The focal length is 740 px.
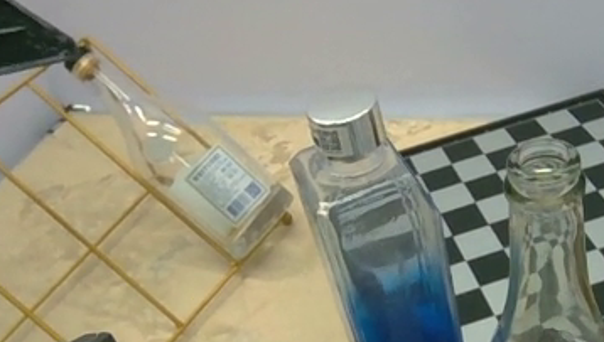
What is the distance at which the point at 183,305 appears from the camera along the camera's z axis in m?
0.726

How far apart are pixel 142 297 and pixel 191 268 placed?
0.058 meters

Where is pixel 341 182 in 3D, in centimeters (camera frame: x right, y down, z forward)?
(1.9, 0.6, 34.6)

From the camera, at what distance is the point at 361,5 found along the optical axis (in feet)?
2.846

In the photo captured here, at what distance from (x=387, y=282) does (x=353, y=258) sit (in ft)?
0.077

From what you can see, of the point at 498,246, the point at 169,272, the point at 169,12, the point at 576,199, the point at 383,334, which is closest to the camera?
the point at 576,199

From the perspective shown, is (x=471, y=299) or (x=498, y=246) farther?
(x=498, y=246)

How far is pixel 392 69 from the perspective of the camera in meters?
0.902

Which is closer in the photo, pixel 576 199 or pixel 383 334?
pixel 576 199

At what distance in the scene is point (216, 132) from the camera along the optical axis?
28.50 inches

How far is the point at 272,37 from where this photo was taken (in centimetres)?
94.4

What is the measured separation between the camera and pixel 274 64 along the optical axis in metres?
0.968

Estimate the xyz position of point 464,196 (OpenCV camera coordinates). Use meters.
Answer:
(0.160, 0.026, 0.717)

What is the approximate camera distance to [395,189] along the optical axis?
34.7 centimetres

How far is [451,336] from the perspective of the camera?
0.405 metres

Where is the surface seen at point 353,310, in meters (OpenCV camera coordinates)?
(0.027, 0.074, 0.381)

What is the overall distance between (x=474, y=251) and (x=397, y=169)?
1.084 ft

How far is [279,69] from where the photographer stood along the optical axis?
97.2cm

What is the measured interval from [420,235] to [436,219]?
1.5 cm

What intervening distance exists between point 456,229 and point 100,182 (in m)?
0.492

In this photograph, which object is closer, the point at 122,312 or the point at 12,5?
the point at 12,5

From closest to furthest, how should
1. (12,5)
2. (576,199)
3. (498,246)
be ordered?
(576,199), (12,5), (498,246)

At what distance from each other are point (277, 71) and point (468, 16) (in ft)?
0.867
